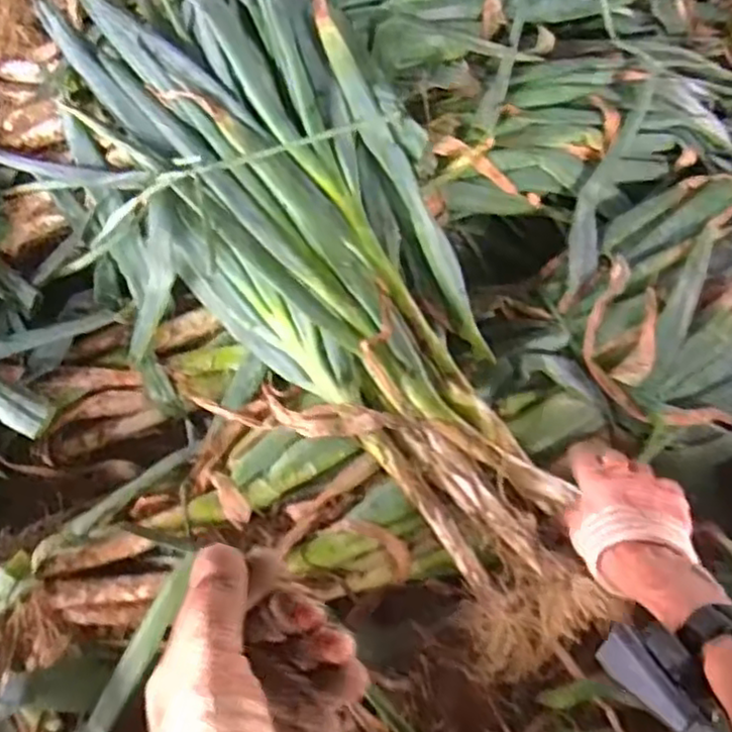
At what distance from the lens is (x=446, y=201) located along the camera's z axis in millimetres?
781

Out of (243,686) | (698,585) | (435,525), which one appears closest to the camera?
(243,686)

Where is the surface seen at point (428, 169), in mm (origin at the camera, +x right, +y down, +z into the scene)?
(69, -220, 759)

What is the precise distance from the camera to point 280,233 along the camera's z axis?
2.330 ft

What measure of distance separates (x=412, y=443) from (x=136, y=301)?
1.221 feet

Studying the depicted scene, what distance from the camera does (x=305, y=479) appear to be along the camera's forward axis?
69.9cm

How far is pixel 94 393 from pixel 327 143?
15.35 inches

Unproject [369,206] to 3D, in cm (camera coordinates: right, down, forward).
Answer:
(0.3, -17.6, 74.5)

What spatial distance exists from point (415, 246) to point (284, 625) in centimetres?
50.4

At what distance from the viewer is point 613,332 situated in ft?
2.407

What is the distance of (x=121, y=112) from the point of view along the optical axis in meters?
0.787

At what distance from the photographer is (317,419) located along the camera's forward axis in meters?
0.676

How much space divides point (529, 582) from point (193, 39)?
2.272 ft

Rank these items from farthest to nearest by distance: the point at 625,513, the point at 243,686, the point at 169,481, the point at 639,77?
the point at 639,77 > the point at 169,481 > the point at 625,513 > the point at 243,686

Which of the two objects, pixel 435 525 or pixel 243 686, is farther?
pixel 435 525

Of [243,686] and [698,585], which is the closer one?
[243,686]

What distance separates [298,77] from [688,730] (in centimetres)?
67.5

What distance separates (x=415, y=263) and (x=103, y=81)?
44.2 cm

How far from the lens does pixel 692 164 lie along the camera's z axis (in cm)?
82.5

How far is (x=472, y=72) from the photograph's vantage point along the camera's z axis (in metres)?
0.776

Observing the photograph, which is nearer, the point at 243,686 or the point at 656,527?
the point at 243,686

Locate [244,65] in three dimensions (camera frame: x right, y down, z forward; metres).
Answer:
(-0.135, -0.336, 0.744)

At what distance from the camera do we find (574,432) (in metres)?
0.701
